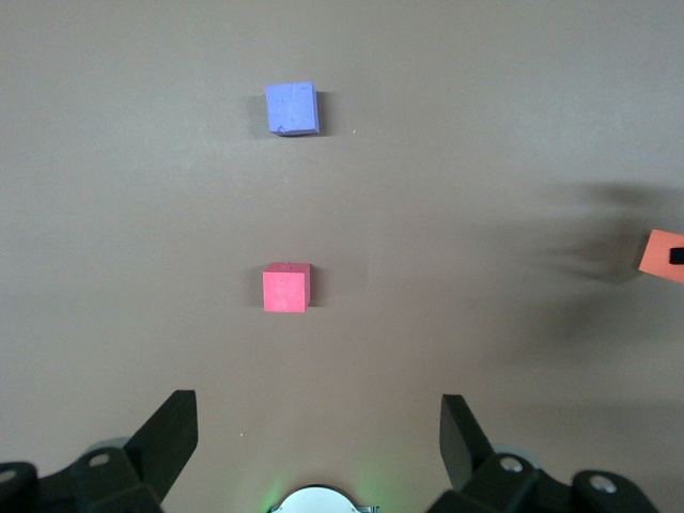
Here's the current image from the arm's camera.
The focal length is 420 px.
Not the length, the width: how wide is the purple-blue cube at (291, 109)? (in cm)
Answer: 6.6 centimeters
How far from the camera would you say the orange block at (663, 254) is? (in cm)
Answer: 56.0 centimeters
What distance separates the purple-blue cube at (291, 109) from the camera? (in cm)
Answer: 54.0 centimeters
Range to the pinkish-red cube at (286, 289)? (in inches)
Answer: 23.2 inches
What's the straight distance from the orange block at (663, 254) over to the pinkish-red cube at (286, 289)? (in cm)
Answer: 51.9 centimeters
